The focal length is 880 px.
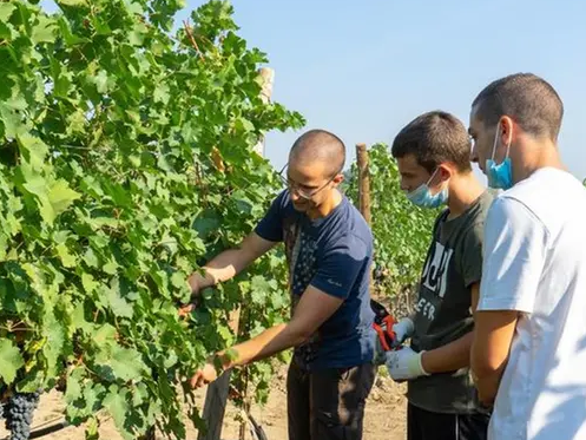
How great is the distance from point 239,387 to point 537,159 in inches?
116

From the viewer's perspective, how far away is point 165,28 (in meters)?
3.83

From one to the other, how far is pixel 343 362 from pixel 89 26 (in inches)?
63.3

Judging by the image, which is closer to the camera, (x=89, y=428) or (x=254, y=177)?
(x=89, y=428)

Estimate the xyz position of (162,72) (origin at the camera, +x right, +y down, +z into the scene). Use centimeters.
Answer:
(-53, -60, 358)

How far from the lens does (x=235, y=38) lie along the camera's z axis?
4.25 metres

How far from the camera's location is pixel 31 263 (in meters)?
2.41

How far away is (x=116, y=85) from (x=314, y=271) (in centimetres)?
112

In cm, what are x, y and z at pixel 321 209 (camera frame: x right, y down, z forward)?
(11, -4, 350)

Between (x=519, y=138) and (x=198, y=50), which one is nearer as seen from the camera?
(x=519, y=138)

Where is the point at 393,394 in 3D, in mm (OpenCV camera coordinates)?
(1035, 1809, 9246)

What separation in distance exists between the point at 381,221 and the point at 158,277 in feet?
28.7

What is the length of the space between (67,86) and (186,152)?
906mm

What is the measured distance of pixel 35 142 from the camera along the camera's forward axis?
2138mm

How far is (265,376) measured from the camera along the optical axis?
4.94m

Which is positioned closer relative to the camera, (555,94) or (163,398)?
(555,94)

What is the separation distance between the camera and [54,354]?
8.41 ft

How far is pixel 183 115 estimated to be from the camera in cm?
353

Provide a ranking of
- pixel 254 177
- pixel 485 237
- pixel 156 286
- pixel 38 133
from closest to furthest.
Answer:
pixel 485 237 → pixel 38 133 → pixel 156 286 → pixel 254 177

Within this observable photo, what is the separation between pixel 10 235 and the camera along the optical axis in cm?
220

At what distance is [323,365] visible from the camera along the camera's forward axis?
3.54 meters

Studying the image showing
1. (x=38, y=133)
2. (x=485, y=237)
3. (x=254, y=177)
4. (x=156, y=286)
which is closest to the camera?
(x=485, y=237)

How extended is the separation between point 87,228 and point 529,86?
1.37 metres
